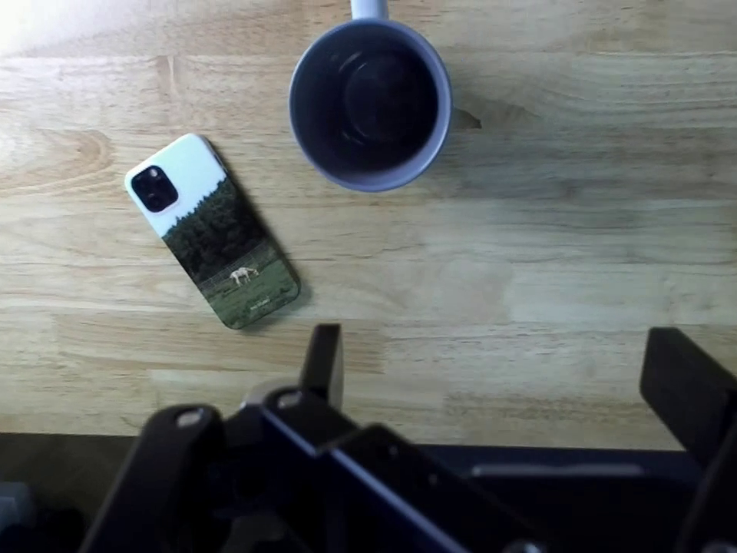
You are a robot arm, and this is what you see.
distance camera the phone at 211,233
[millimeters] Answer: about 444 millimetres
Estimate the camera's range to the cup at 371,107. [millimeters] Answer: about 400 millimetres
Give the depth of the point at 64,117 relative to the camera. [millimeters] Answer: about 433 millimetres
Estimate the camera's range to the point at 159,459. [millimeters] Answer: about 97 millimetres
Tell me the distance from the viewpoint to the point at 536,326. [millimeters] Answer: about 456 millimetres
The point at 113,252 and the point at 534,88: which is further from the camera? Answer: the point at 113,252
